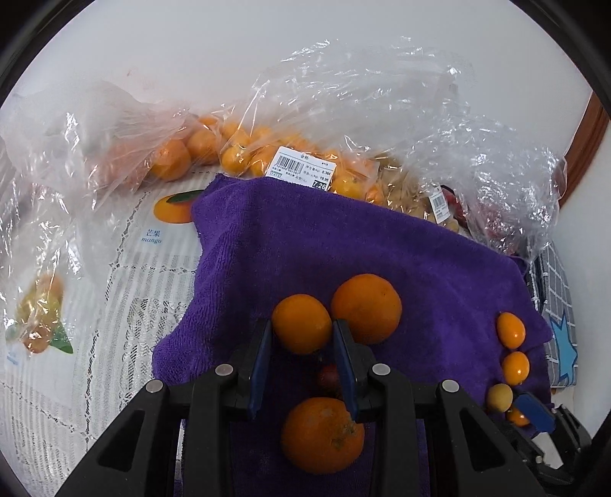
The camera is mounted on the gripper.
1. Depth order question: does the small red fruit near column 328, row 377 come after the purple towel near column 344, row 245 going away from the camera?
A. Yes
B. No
B
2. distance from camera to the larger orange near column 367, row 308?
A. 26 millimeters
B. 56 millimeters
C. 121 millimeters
C
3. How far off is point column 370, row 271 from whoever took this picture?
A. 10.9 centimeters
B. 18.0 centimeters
B
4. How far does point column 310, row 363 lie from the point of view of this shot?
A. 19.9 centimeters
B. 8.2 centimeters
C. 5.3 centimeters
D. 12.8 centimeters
D
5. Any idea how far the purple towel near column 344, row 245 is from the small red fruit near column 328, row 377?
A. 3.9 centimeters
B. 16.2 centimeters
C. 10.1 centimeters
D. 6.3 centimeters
C
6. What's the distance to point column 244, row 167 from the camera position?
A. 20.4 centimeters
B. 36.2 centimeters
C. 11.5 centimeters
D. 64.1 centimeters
A
